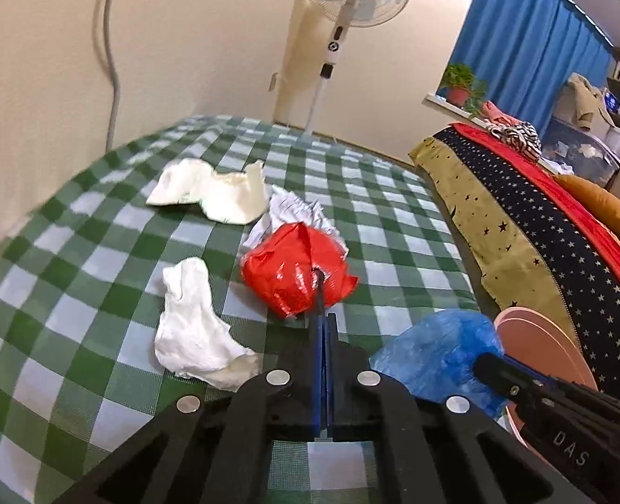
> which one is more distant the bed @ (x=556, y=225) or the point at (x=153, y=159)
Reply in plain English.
In terms of distance to the camera, between the bed @ (x=556, y=225) and the point at (x=153, y=159) the larger belongs to the bed @ (x=556, y=225).
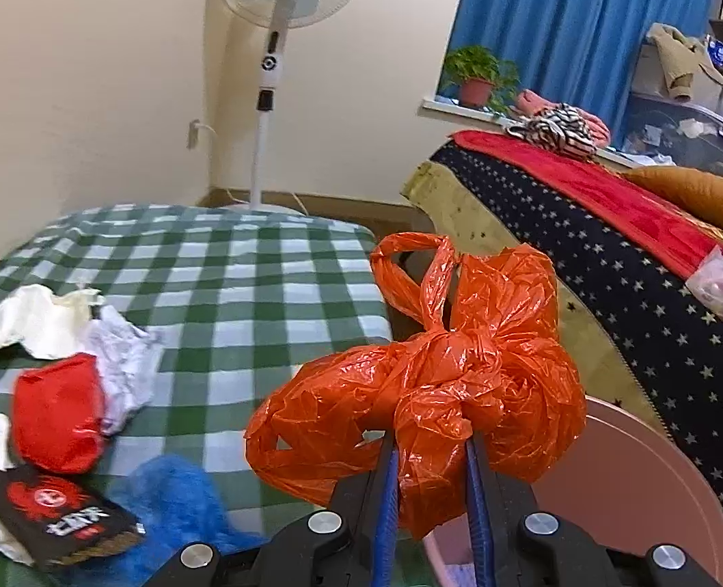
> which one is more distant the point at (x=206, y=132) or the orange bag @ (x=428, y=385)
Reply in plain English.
In terms of distance to the camera, between the point at (x=206, y=132) and the orange bag @ (x=428, y=385) the larger belongs to the point at (x=206, y=132).
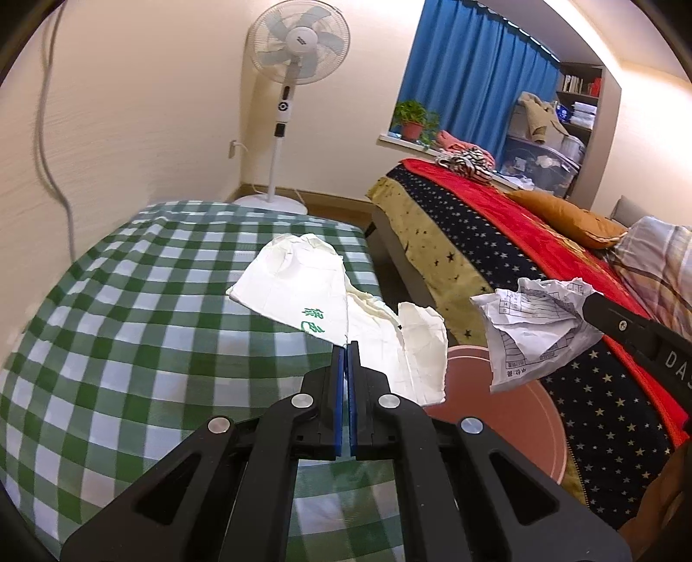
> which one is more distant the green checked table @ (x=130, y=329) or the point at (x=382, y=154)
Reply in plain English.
In terms of distance to the camera, between the green checked table @ (x=130, y=329) and the point at (x=382, y=154) the larger belongs to the point at (x=382, y=154).
